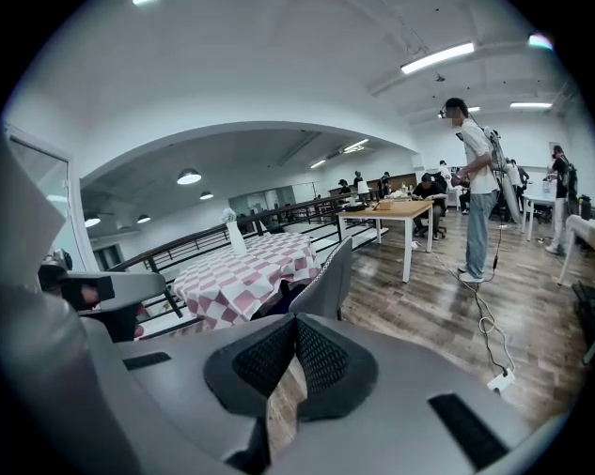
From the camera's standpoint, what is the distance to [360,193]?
1892 mm

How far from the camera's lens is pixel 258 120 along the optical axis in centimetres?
149.3

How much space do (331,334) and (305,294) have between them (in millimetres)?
385

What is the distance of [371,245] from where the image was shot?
95.68 inches

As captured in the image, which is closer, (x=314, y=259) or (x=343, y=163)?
(x=314, y=259)

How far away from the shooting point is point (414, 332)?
731 millimetres

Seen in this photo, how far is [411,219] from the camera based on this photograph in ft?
3.66

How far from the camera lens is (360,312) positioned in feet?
3.62

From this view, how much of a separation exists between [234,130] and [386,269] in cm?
265.7

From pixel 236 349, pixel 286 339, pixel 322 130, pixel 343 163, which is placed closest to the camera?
pixel 236 349

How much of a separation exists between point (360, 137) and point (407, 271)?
290.5 centimetres

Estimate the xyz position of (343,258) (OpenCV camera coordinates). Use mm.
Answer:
(177, 81, 529)

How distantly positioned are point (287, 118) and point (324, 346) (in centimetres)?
235.2

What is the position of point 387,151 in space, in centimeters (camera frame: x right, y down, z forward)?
(354.4, -342.0, 461.4)

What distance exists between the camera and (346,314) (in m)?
1.12

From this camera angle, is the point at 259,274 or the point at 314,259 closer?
the point at 259,274

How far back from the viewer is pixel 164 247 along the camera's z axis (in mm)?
1183

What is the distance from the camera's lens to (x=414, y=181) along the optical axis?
14.399ft

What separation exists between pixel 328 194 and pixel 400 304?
18.819 feet

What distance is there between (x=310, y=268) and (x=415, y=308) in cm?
104.1

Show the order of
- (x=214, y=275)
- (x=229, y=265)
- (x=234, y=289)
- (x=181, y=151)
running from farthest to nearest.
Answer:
(x=181, y=151)
(x=229, y=265)
(x=214, y=275)
(x=234, y=289)

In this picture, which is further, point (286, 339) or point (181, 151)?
point (181, 151)

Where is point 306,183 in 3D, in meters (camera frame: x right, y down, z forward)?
(0.414, -2.392, 6.085)
